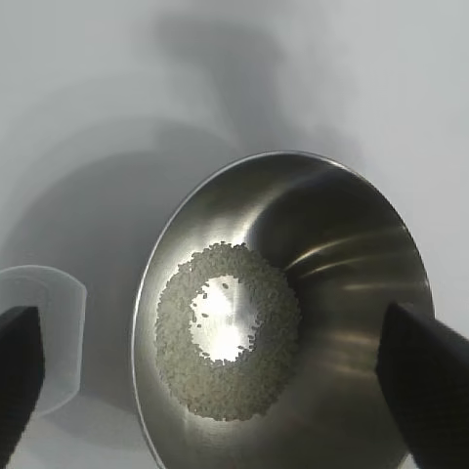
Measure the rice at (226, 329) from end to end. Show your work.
Real span ≈ 12.7 cm
Opposite edges: (218, 419), (235, 245)
Apparent span = √((235 - 218)² + (419 - 245)²) = 175 px
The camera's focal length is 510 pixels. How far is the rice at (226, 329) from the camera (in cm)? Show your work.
Depth = focal length · real span / apparent span = 510 · 12.7 / 175 = 37.0 cm
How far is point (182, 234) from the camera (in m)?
0.356
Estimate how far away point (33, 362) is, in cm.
12.0
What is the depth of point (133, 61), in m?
0.377
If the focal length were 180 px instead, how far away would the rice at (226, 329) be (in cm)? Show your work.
Depth = focal length · real span / apparent span = 180 · 12.7 / 175 = 13.1 cm
